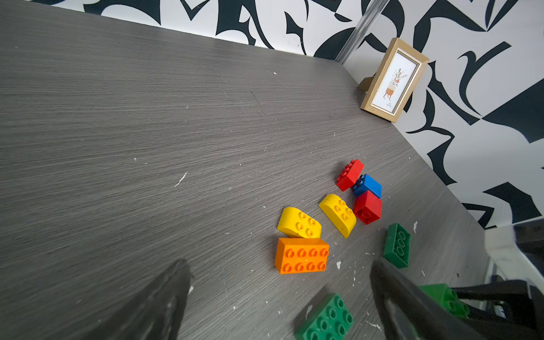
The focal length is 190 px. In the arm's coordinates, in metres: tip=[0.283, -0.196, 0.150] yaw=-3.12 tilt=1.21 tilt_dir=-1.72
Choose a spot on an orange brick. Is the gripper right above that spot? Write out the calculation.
Orange brick: at (301, 254)
Spot straight below the gripper: (221, 304)
Error right in the image ≈ 0.077 m
Error up in the image ≈ 0.044 m
Image right, in the arm's axes = (cos(yaw), sin(yaw)) = (cos(-3.12), sin(-3.12)) = (-1.000, -0.022)
Image up, in the arm's axes = (-sin(yaw), cos(yaw)) = (0.022, -1.000)
Move = error right × image right + error up × image up = 0.077 × (-1.000, -0.022) + 0.044 × (0.022, -1.000) = (-0.076, -0.046) m
Goal = tip + move = (0.283, -0.196) + (-0.076, -0.046) = (0.207, -0.242) m
Distance to move = √((-0.076)² + (-0.046)²) = 0.089 m
Lined up (within 0.02 m)? 0.089 ≥ 0.02, so no
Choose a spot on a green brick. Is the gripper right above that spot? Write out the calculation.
Green brick: at (397, 241)
Spot straight below the gripper: (221, 304)
Error right in the image ≈ 0.271 m
Error up in the image ≈ 0.089 m
Image right, in the arm's axes = (cos(yaw), sin(yaw)) = (cos(-3.12), sin(-3.12)) = (-1.000, -0.022)
Image up, in the arm's axes = (-sin(yaw), cos(yaw)) = (0.022, -1.000)
Move = error right × image right + error up × image up = 0.271 × (-1.000, -0.022) + 0.089 × (0.022, -1.000) = (-0.269, -0.095) m
Goal = tip + move = (0.283, -0.196) + (-0.269, -0.095) = (0.014, -0.291) m
Distance to move = √((-0.269)² + (-0.095)²) = 0.285 m
Lined up (within 0.02 m)? 0.285 ≥ 0.02, so no
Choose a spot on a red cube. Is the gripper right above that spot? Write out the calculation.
Red cube: at (367, 209)
Spot straight below the gripper: (221, 304)
Error right in the image ≈ 0.214 m
Error up in the image ≈ 0.128 m
Image right, in the arm's axes = (cos(yaw), sin(yaw)) = (cos(-3.12), sin(-3.12)) = (-1.000, -0.022)
Image up, in the arm's axes = (-sin(yaw), cos(yaw)) = (0.022, -1.000)
Move = error right × image right + error up × image up = 0.214 × (-1.000, -0.022) + 0.128 × (0.022, -1.000) = (-0.211, -0.133) m
Goal = tip + move = (0.283, -0.196) + (-0.211, -0.133) = (0.072, -0.329) m
Distance to move = √((-0.211)² + (-0.133)²) = 0.249 m
Lined up (within 0.02 m)? 0.249 ≥ 0.02, so no
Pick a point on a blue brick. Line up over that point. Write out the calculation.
Blue brick: at (365, 183)
Spot straight below the gripper: (221, 304)
Error right in the image ≈ 0.223 m
Error up in the image ≈ 0.176 m
Image right, in the arm's axes = (cos(yaw), sin(yaw)) = (cos(-3.12), sin(-3.12)) = (-1.000, -0.022)
Image up, in the arm's axes = (-sin(yaw), cos(yaw)) = (0.022, -1.000)
Move = error right × image right + error up × image up = 0.223 × (-1.000, -0.022) + 0.176 × (0.022, -1.000) = (-0.219, -0.181) m
Goal = tip + move = (0.283, -0.196) + (-0.219, -0.181) = (0.064, -0.377) m
Distance to move = √((-0.219)² + (-0.181)²) = 0.284 m
Already lined up (within 0.02 m)? 0.284 ≥ 0.02, so no
